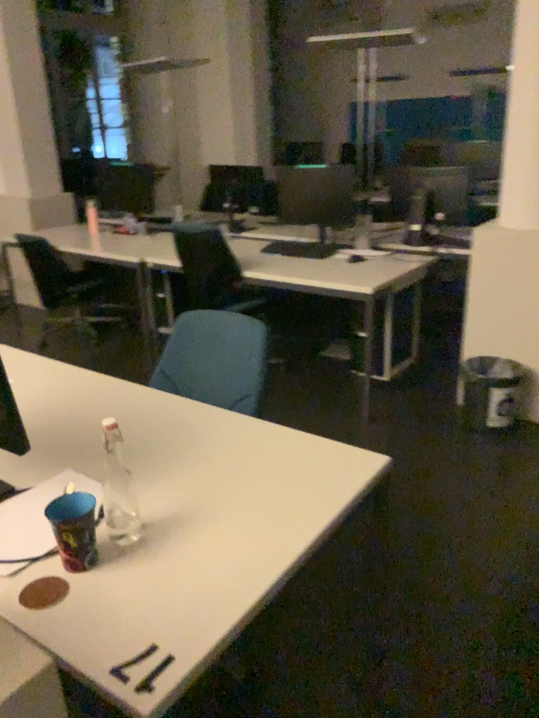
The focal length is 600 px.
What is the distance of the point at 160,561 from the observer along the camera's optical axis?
1101 mm

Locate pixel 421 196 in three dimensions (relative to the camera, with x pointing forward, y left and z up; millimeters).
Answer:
(3771, -960, 973)

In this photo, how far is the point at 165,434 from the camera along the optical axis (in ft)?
5.08

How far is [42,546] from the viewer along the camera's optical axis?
3.73 ft

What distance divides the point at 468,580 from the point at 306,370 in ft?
6.40

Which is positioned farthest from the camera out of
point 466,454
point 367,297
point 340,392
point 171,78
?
point 171,78

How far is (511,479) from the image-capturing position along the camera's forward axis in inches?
102

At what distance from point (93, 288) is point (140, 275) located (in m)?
0.71

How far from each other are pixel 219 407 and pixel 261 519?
64 cm

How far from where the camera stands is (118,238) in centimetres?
448

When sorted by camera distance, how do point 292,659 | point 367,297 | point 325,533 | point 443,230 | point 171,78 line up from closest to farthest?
point 325,533 → point 292,659 → point 367,297 → point 443,230 → point 171,78

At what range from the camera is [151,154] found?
4590 mm

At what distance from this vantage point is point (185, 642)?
3.03 feet

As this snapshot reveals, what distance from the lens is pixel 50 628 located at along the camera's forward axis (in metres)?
0.96

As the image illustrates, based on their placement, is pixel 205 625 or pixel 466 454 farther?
pixel 466 454

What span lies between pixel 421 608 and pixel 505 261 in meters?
1.74

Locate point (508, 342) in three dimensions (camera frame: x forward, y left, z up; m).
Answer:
(3.03, -1.21, 0.05)

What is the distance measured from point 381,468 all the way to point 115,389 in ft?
2.81

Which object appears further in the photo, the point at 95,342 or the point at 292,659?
the point at 95,342

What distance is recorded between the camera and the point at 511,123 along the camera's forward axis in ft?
9.21

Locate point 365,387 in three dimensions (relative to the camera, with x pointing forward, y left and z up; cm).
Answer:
(334, -54, -20)

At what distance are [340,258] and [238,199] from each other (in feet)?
4.03

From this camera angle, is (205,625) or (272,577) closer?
(205,625)
